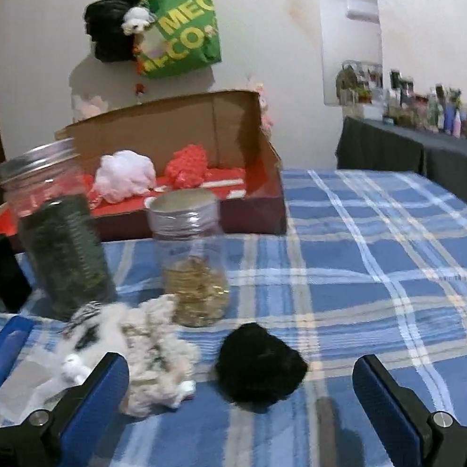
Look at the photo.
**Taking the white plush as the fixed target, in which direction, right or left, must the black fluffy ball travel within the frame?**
Left.

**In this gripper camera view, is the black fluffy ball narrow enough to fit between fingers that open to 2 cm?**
No.

